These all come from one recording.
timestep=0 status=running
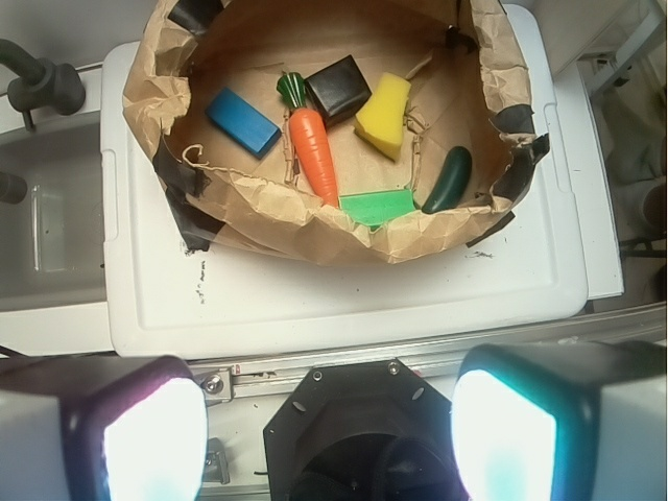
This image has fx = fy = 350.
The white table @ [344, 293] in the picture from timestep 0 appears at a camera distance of 30 centimeters.
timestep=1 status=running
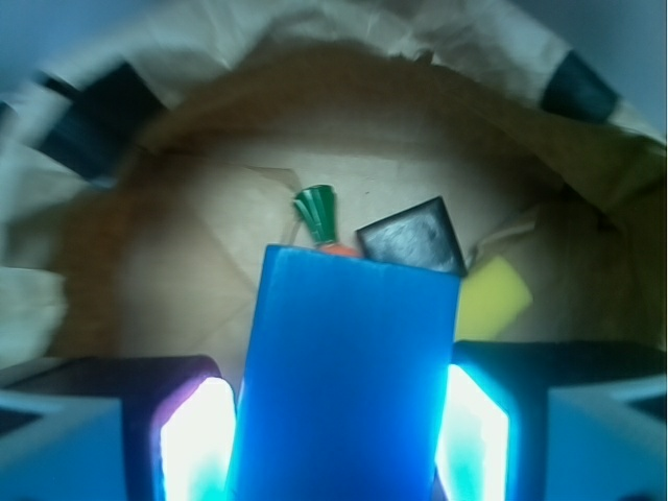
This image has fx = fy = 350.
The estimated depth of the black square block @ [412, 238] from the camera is 18 centimeters.
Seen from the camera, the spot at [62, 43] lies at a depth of 19 centimeters.
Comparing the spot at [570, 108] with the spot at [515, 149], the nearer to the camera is the spot at [570, 108].
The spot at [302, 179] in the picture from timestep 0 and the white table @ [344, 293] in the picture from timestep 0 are 11 centimeters apart.
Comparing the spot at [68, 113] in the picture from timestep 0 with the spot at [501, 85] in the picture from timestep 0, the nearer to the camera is the spot at [501, 85] in the picture from timestep 0.
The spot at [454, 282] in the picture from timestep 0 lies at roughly 30 centimeters from the camera.
